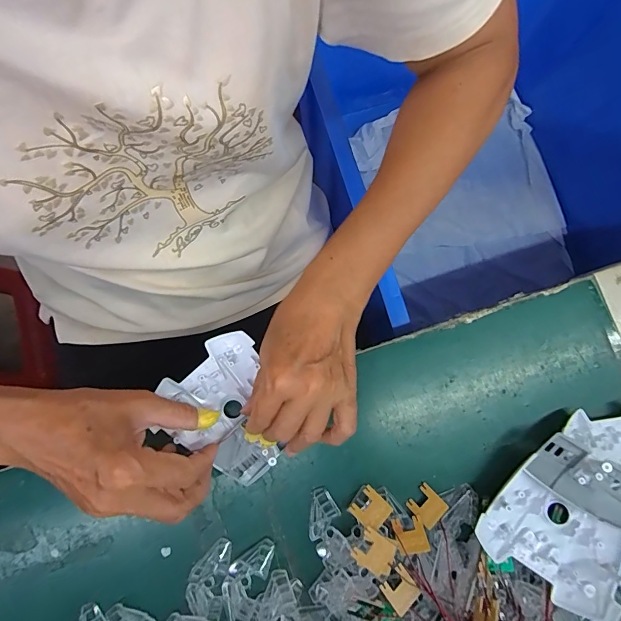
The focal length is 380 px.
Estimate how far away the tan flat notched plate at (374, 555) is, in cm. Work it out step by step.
Opposite edges: (352, 548), (391, 569)
Actual span: about 3.3 cm
Apparent span = sqrt((391 - 352)^2 + (569 - 548)^2) = 44 px
Distance from the camera = focal length * actual span / apparent span = 380 * 3.3 / 44 = 28.5 cm
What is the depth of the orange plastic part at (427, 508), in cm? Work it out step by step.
Opposite edges: (419, 486), (446, 512)
Actual span: about 3.1 cm
Apparent span = sqrt((446 - 419)^2 + (512 - 486)^2) = 37 px
Distance from the camera = focal length * actual span / apparent span = 380 * 3.1 / 37 = 31.8 cm
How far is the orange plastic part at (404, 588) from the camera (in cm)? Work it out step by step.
Opposite edges: (395, 567), (417, 600)
Actual span: about 3.0 cm
Apparent span = sqrt((417 - 395)^2 + (600 - 567)^2) = 40 px
Distance from the camera = focal length * actual span / apparent span = 380 * 3.0 / 40 = 28.5 cm
